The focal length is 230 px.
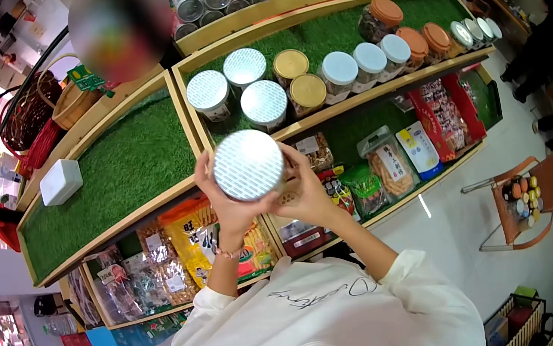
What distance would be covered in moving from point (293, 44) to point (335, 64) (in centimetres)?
23.4

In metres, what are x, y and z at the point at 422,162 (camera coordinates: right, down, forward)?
(0.626, -0.056, 0.846)

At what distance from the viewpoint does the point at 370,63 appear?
0.404 metres

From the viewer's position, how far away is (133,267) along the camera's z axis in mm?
891

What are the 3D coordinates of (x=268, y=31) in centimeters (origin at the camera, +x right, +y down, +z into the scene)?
(-2.5, -40.8, 57.2)

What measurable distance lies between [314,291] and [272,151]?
0.701 ft

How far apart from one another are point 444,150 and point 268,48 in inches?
32.71

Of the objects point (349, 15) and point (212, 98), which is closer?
point (212, 98)

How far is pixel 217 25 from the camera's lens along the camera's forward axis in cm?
57.7

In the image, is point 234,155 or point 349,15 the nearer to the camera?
point 234,155

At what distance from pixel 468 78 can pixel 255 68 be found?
1.322 metres

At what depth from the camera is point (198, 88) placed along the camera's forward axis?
469mm

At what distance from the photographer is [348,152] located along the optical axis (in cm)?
92.0

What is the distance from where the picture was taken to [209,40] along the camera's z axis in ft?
1.990

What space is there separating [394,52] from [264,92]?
300 mm

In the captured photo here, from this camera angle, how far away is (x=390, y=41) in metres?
0.406

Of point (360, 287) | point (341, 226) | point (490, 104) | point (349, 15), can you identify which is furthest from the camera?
point (490, 104)

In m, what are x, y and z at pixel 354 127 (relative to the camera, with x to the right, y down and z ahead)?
(0.336, -0.200, 0.942)

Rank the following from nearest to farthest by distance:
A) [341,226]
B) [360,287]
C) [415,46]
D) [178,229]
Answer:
[360,287] < [341,226] < [415,46] < [178,229]

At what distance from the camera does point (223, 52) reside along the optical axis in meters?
0.572

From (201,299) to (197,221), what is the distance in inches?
17.97

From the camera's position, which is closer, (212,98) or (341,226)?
(341,226)

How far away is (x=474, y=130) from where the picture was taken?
2.687 feet
